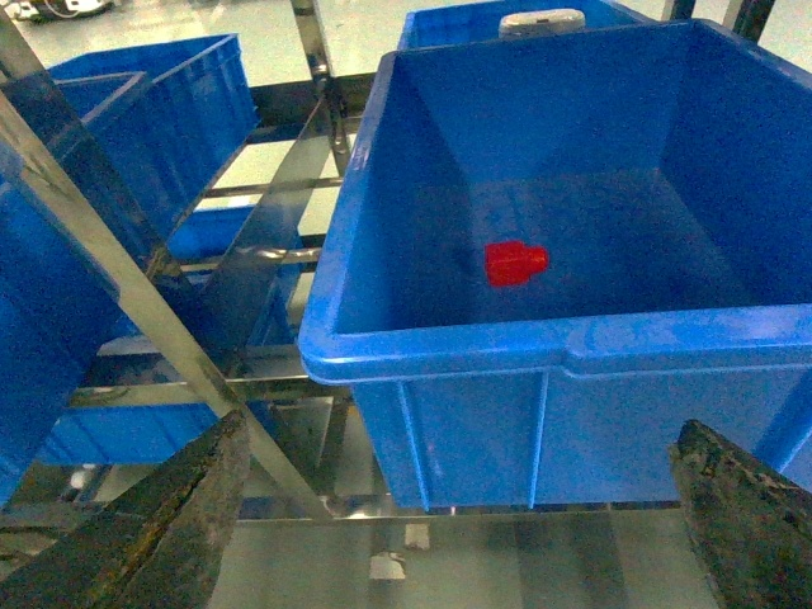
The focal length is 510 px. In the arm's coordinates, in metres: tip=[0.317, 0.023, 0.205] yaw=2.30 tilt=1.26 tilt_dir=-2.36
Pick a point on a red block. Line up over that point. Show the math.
Red block: at (514, 260)
Spot straight below the gripper: below the image
Gap right in the image ≈ 0.048 m
Gap up in the image ≈ 0.324 m
Image right, in the arm's axes = (cos(yaw), sin(yaw)) = (cos(2.30), sin(2.30)) = (-0.666, 0.746)
Image up, in the arm's axes = (-sin(yaw), cos(yaw)) = (-0.746, -0.666)
Move = gap right × image right + gap up × image up = 0.048 × (-0.666, 0.746) + 0.324 × (-0.746, -0.666) = (-0.274, -0.180) m
Target = tip + move = (0.317, 0.023) + (-0.274, -0.180) = (0.043, -0.157) m
Distance to move = √((-0.274)² + (-0.180)²) = 0.328 m
Lined up before moving (within 0.02 m)? 0.328 ≥ 0.02, so no
